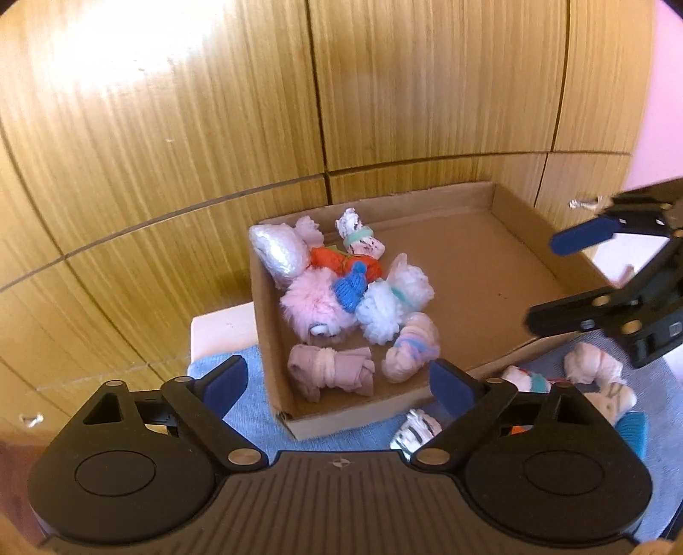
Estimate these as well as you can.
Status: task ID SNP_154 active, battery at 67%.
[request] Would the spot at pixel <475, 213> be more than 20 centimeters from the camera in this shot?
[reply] Yes.
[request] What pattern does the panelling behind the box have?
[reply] Wood grain with dark seams
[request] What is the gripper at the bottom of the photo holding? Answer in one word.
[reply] Nothing
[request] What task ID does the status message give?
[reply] SNP_154
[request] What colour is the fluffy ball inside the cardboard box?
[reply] The fluffy ball is pink.
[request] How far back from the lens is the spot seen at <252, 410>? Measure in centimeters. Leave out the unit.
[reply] 23.6
